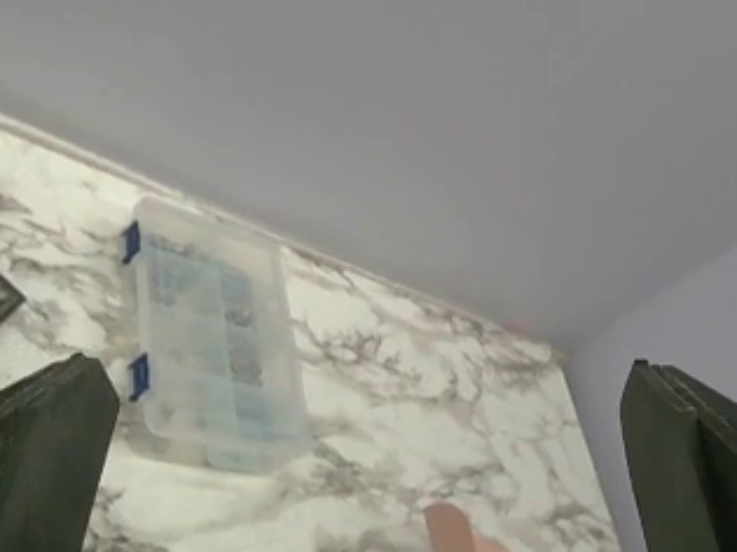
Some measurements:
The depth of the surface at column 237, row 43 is 71.6 centimeters.
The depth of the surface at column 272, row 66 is 73.9 centimeters.
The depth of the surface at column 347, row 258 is 93.5 centimeters.
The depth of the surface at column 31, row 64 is 70.1 centimeters.
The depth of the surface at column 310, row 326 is 83.7 centimeters.
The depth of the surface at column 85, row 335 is 66.0 centimeters.
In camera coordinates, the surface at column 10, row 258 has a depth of 65.3 centimeters.
